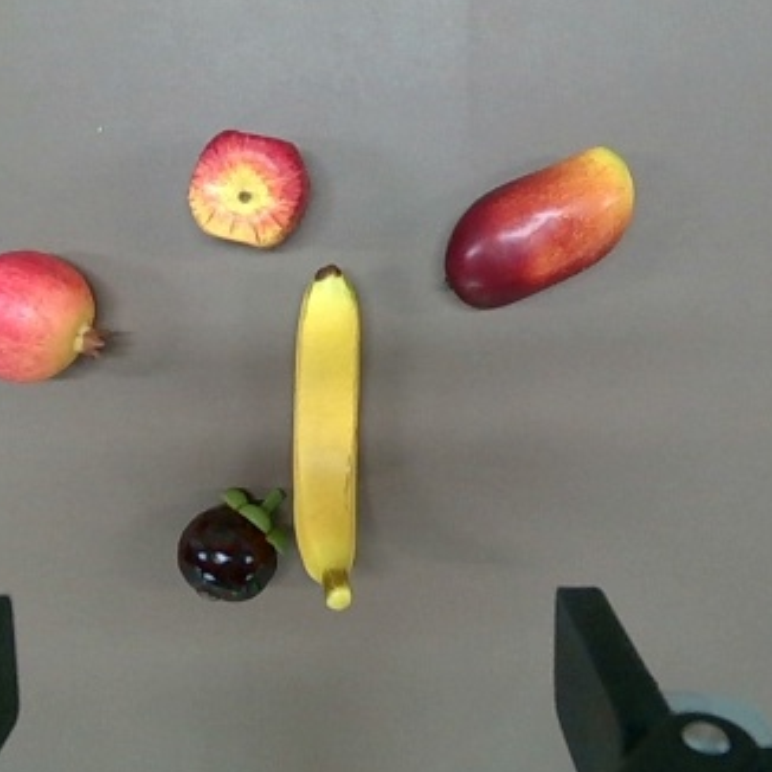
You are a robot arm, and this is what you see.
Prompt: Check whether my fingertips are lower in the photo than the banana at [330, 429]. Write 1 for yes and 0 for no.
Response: 1

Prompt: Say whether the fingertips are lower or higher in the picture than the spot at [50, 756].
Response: higher

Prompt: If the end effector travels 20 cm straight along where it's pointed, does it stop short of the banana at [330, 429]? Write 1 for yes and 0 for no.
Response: 1

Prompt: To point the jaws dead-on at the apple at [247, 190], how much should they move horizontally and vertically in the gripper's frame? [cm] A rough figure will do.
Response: left by 5 cm and up by 7 cm

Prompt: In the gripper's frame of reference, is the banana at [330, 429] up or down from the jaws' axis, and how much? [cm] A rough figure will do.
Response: down by 7 cm

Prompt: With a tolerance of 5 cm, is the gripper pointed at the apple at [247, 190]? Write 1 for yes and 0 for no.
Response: 0

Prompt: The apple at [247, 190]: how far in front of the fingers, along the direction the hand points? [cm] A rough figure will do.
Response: 35 cm

